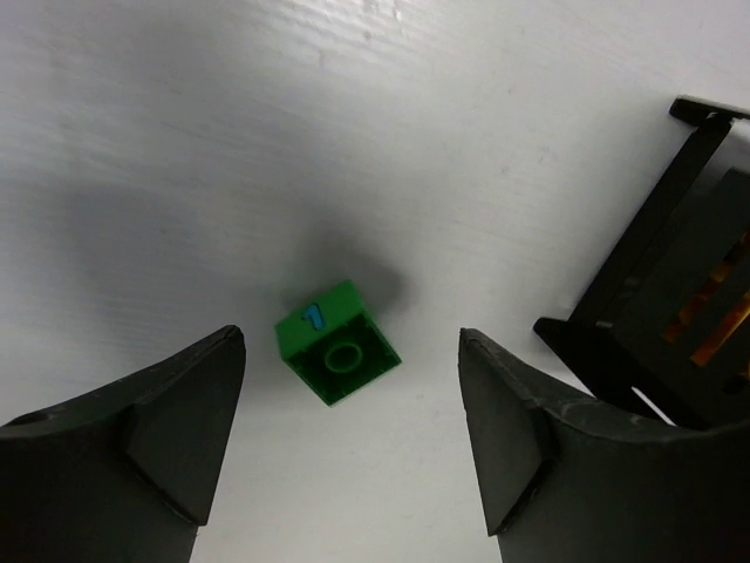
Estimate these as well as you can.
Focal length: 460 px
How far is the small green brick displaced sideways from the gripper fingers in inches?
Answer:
left by 0.2
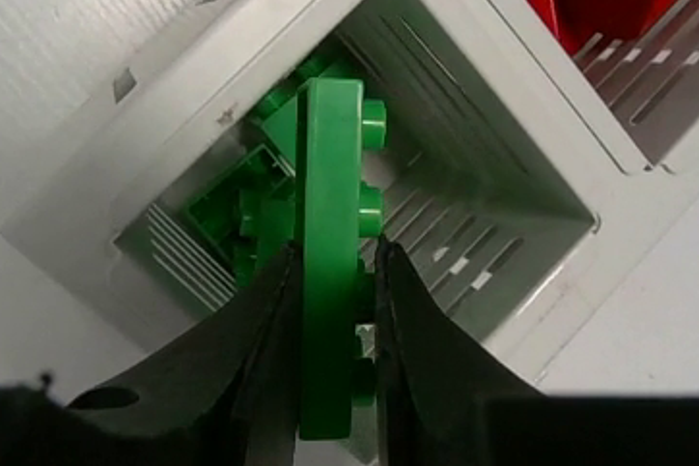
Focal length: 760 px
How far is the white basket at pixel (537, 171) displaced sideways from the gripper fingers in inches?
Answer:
right by 1.7
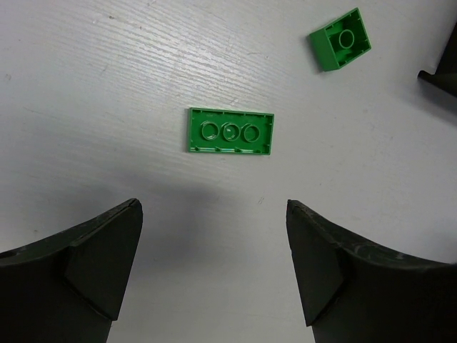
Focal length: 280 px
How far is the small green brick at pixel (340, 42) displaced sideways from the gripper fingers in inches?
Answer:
right by 3.6
